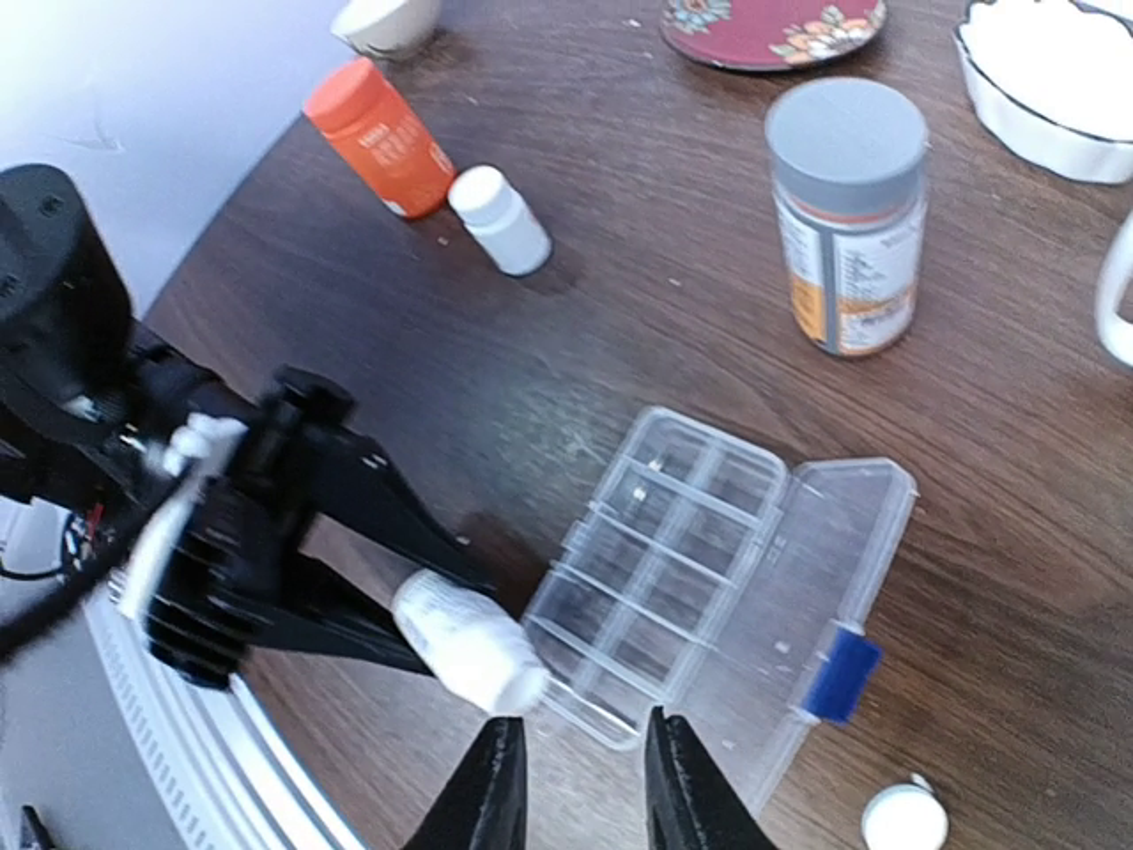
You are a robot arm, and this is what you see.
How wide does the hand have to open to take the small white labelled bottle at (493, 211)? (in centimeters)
Roughly 3.2 cm.
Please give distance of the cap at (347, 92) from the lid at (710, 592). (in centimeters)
Roughly 32.2 cm.
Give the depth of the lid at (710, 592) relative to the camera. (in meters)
Roughly 0.224 m.
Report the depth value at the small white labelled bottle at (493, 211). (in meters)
Roughly 0.286 m.
